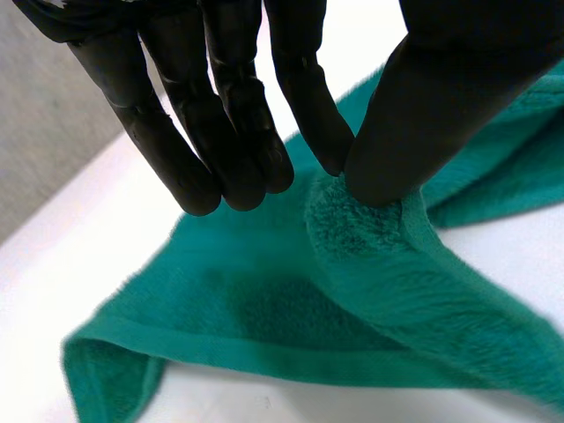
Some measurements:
Guess how far pixel 292,411 is from the lens.
A: 18.4 centimeters
B: 84.9 centimeters
C: 39.5 centimeters
A: 18.4 centimeters
If I'm looking through this camera, how far away is pixel 489,238?
A: 28.6 centimeters
B: 18.0 centimeters
C: 11.3 centimeters
B: 18.0 centimeters
Depth to pixel 321,350, please.
A: 8.8 centimeters
B: 18.9 centimeters
C: 40.7 centimeters
B: 18.9 centimeters
How long would a straight line from pixel 321,350 to pixel 105,203 be?
A: 40.6 centimeters
B: 70.6 centimeters
A: 40.6 centimeters
Which of these two is further from the camera: pixel 105,203, pixel 40,387?
A: pixel 40,387
B: pixel 105,203
B: pixel 105,203
